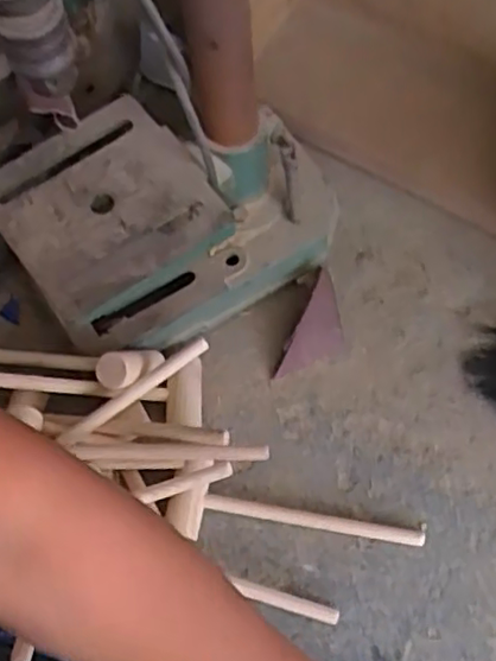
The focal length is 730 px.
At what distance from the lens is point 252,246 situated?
0.665 meters

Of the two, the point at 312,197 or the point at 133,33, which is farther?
the point at 133,33

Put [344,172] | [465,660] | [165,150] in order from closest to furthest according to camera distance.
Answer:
[465,660] < [165,150] < [344,172]

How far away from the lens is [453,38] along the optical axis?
2.251 feet

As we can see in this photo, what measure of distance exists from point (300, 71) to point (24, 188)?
1.025 ft

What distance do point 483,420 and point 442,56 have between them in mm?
332

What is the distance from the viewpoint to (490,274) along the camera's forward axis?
0.676m

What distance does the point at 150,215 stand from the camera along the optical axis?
59.6cm

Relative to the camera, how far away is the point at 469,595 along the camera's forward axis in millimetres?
557

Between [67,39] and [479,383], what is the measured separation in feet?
1.351

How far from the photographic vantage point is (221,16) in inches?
19.34

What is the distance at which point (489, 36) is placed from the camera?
663 millimetres

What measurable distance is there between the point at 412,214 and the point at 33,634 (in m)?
0.537

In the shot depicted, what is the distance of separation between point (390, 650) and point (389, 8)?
1.835ft

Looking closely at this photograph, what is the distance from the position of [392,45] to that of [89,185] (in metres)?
0.321

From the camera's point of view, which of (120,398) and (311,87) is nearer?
(120,398)

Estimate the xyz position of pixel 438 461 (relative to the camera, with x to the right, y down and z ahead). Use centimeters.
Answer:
(16.3, 11.2, 61.3)

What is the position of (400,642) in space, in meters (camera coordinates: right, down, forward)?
(0.120, 0.245, 0.548)

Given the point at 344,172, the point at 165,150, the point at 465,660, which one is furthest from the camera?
the point at 344,172

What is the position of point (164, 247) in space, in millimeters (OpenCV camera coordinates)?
(-63, -60, 570)

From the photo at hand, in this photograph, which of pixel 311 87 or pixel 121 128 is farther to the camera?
pixel 311 87

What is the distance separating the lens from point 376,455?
0.622 m

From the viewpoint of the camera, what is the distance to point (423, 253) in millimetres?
705
